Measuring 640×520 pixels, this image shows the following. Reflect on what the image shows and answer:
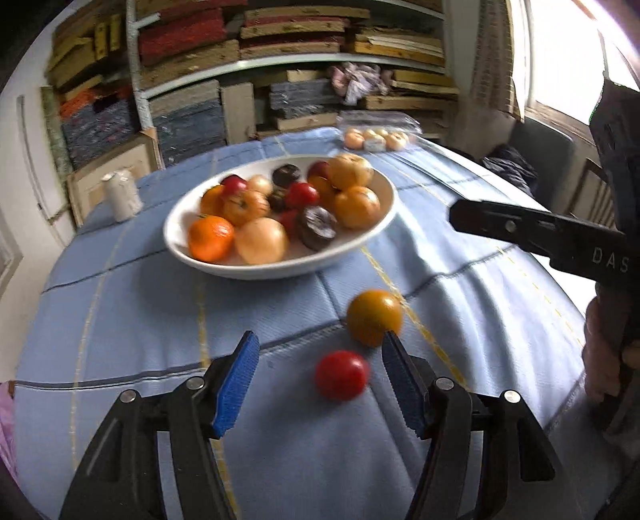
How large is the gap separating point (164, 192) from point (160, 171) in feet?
0.62

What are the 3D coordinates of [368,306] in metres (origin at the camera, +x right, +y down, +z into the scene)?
(0.028, 0.021, 0.146)

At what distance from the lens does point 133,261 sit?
0.811 feet

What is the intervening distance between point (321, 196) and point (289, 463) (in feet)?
0.76

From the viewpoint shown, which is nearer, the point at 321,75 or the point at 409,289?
the point at 409,289

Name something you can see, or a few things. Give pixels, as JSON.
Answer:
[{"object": "white bowl", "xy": [224, 266]}]

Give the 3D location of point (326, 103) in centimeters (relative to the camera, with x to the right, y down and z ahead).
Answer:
(2.6, -95.1, 115.2)

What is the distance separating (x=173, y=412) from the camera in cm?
5.7

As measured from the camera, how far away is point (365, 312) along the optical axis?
0.478ft

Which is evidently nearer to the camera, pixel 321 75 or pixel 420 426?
pixel 420 426

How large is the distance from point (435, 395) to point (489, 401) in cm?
2.4

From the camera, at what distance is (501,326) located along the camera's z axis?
0.520ft

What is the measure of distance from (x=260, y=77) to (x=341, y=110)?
0.51 m

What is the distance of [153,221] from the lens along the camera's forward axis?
31.4cm

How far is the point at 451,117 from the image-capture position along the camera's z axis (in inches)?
51.55

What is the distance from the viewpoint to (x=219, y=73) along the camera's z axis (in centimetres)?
86.4

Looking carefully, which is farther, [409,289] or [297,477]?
[409,289]

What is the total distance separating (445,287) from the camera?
0.19 meters
